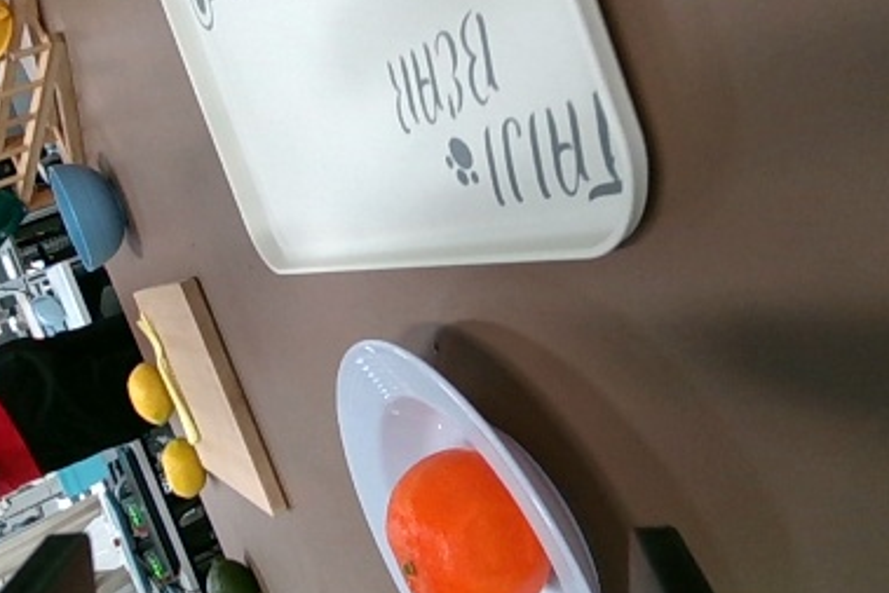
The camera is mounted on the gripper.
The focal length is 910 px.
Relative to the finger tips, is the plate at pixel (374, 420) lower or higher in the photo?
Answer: Higher.
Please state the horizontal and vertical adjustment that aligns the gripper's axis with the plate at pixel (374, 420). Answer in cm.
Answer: Left 1.2 cm / down 7.8 cm.
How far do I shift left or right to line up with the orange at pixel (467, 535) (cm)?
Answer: Right 3.0 cm.
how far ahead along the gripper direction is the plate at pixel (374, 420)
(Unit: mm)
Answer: 284 mm.
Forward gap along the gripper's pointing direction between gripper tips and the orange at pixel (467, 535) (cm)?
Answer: 19.1 cm.
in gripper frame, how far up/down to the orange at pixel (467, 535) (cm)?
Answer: Down 9.3 cm.
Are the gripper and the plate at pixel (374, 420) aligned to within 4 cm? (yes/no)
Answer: No.
